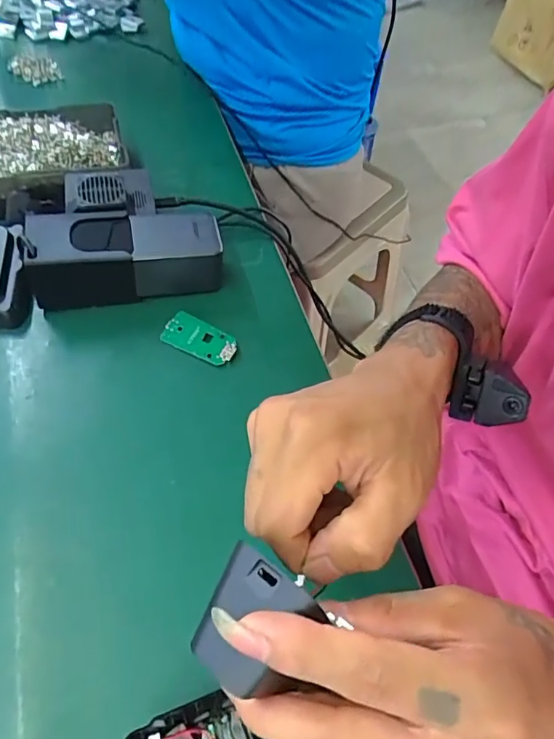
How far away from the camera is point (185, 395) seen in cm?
40.7

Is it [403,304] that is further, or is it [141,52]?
[403,304]

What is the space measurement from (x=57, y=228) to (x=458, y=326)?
32.0cm

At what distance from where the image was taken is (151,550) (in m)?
0.344

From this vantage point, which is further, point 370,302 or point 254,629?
point 370,302

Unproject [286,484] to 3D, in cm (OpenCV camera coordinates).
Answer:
(0.4, 4.5, 20.0)

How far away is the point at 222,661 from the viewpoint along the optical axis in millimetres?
171

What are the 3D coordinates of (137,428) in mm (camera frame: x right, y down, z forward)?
(-105, 44, 387)

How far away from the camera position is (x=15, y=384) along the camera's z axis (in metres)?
0.400

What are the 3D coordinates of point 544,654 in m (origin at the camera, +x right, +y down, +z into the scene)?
(0.096, 0.103, 0.185)

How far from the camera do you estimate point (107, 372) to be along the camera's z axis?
0.414 m

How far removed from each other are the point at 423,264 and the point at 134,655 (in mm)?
1635

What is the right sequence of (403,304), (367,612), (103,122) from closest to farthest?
(367,612)
(103,122)
(403,304)

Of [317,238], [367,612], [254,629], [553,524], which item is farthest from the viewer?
[317,238]

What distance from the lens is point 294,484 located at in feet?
0.654

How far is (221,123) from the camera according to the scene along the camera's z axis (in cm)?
67.2

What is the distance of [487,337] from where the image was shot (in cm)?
36.6

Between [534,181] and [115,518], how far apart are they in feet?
1.144

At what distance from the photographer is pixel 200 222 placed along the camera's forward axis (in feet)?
1.480

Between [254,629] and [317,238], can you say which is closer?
[254,629]

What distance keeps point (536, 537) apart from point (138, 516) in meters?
0.294

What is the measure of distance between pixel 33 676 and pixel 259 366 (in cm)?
25.6

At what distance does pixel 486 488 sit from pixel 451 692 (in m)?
0.297
